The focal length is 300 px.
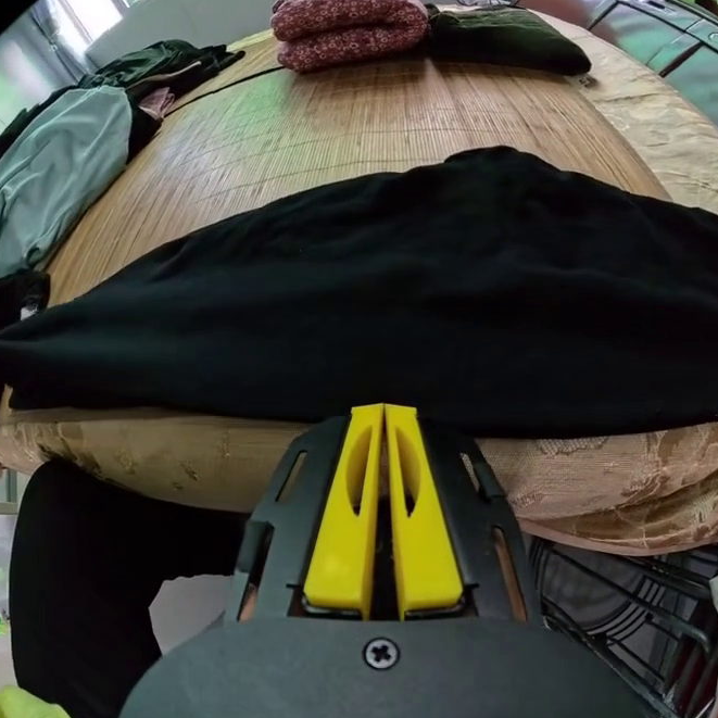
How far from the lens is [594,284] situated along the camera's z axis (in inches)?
7.40

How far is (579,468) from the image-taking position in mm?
169

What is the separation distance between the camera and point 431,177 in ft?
0.847

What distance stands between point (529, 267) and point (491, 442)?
0.445 ft

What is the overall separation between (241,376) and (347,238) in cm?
14.3

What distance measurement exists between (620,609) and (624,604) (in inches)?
0.85

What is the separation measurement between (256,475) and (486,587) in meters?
0.211

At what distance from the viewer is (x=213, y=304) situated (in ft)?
0.841

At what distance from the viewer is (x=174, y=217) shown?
0.369 metres

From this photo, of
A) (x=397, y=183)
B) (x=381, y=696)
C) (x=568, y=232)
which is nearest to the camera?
(x=381, y=696)

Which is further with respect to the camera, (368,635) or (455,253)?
(455,253)

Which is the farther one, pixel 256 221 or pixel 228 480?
pixel 256 221

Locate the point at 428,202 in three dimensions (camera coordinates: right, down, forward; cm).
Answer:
(5.8, -14.3, 25.5)

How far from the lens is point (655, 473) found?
0.514 feet

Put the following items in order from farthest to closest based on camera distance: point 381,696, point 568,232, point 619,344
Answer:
point 568,232, point 619,344, point 381,696

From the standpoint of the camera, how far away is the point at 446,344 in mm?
200

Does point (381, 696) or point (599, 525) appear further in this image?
point (599, 525)

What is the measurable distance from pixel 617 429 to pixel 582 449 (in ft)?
0.100

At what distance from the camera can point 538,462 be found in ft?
0.573

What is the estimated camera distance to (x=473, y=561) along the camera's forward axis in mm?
56

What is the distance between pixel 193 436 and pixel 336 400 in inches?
5.26

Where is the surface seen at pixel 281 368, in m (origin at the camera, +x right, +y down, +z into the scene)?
(-0.055, 0.006, 0.214)

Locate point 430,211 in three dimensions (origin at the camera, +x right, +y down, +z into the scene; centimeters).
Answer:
(5.9, -13.2, 25.1)
